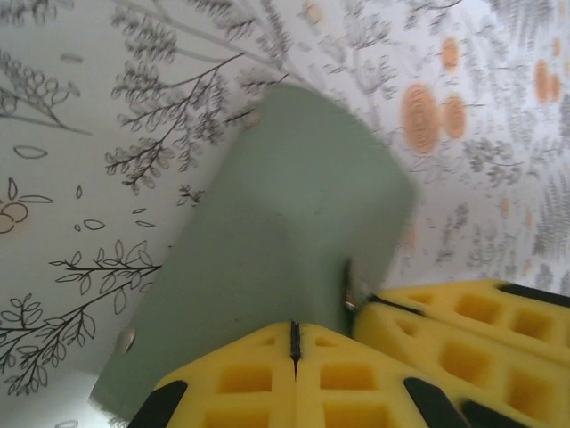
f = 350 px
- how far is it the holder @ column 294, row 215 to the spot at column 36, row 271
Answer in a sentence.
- The direct distance between the holder @ column 294, row 215 and the spot at column 36, row 271 works out to 8.1 centimeters.
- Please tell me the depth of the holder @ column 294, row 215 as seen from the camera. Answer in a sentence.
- Looking through the camera, the holder @ column 294, row 215 is about 13.1 centimeters away.
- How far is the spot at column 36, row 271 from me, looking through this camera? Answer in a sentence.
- From the lens, the spot at column 36, row 271 is about 8.9 centimeters away.
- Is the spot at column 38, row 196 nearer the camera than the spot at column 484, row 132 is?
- Yep.
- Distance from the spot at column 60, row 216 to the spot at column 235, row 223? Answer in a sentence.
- The Euclidean distance from the spot at column 235, row 223 to the spot at column 60, row 216 measures 5.1 centimeters.
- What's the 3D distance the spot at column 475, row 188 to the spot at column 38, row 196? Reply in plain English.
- Straight-line distance, the spot at column 475, row 188 to the spot at column 38, row 196: 25.2 centimeters.
